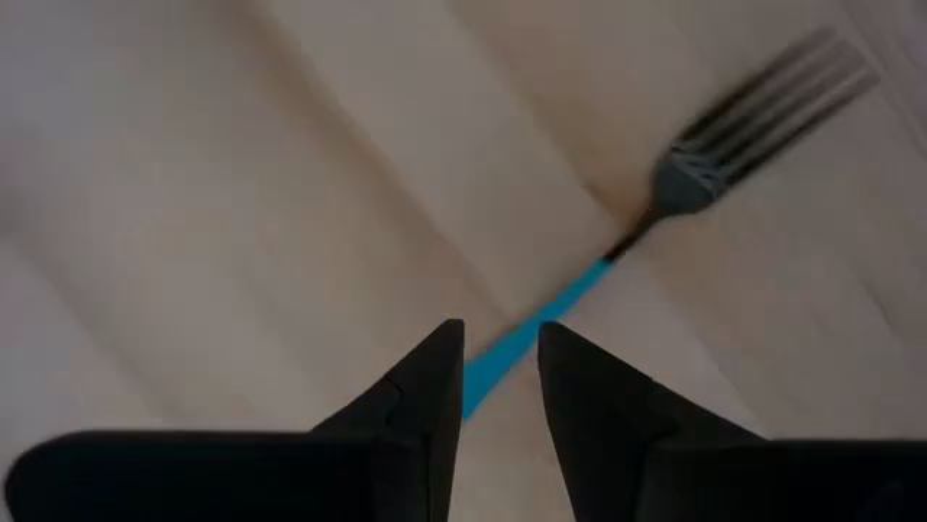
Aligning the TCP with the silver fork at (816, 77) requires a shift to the right.
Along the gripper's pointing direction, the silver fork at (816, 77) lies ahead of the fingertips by 0.049 m.
